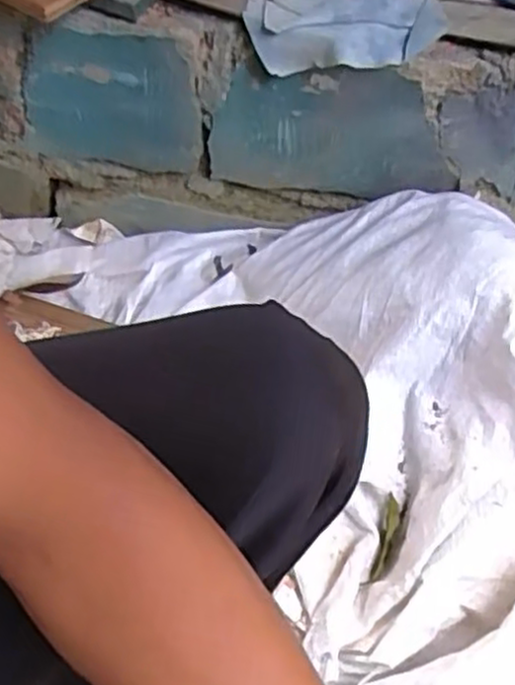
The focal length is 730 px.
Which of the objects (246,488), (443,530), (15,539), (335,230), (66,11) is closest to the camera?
(15,539)

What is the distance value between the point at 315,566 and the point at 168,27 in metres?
0.591

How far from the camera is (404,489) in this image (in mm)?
770

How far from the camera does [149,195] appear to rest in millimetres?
968

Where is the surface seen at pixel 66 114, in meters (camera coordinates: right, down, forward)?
(-0.233, -0.281, 0.899)

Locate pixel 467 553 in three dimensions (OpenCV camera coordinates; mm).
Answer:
(203, 203, 707)

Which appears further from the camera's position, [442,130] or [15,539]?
[442,130]

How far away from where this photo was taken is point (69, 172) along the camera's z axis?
3.177ft

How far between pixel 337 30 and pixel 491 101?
0.610 feet

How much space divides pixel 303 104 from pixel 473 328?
31.4 cm

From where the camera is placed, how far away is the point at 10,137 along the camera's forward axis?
95.4cm

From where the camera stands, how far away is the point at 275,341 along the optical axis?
39.1cm

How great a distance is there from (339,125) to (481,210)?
0.189 metres

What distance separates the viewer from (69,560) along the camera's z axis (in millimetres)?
298

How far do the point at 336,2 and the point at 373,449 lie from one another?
479mm

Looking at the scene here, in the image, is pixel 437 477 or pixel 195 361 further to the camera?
pixel 437 477

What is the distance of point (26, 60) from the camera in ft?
2.799

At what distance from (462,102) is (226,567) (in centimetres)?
62.5

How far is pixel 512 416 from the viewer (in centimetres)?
69.9

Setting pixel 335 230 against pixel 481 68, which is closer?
pixel 481 68

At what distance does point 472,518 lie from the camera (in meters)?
0.707

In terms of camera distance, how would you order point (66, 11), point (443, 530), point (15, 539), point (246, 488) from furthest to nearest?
point (66, 11) → point (443, 530) → point (246, 488) → point (15, 539)

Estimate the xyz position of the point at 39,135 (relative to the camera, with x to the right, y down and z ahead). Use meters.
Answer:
(-0.277, -0.265, 0.937)
